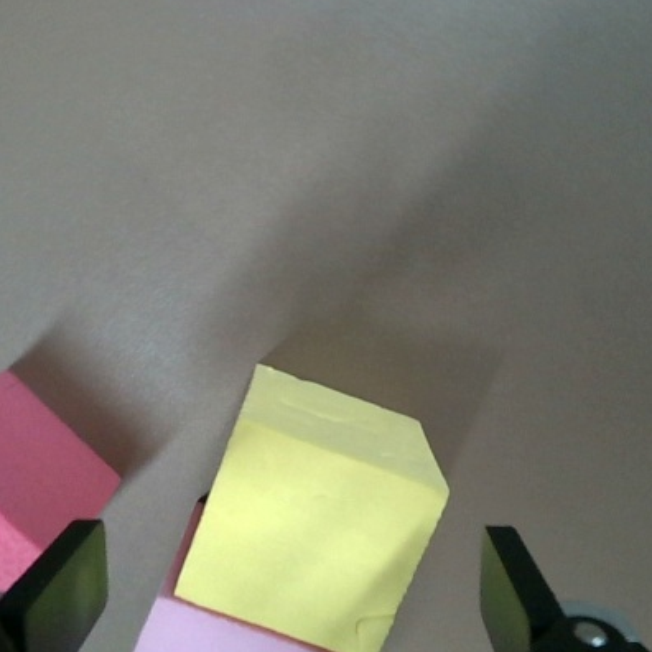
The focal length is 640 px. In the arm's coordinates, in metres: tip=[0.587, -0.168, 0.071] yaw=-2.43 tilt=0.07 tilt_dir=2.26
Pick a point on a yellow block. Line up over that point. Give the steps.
Yellow block: pixel (326, 499)
Where the gripper would land: (298, 527)
Offset right in the picture: about 0.007 m
Offset up in the picture: about 0.008 m
Picture right, in the arm's axes = (cos(yaw), sin(yaw)) = (cos(-2.43), sin(-2.43)) = (-0.757, -0.653)
Picture up, in the arm's axes = (-sin(yaw), cos(yaw)) = (0.653, -0.757)
Move = offset right * picture right + offset up * picture up = 0.007 * (-0.757, -0.653) + 0.008 * (0.653, -0.757) = (0.000, -0.011) m
Target = tip + move = (0.587, -0.168) + (0.000, -0.011) = (0.587, -0.179) m
Distance to move = sqrt(0.000^2 + (-0.011)^2) = 0.011 m
Already lined up (within 0.02 m)? 0.011 < 0.02, so yes
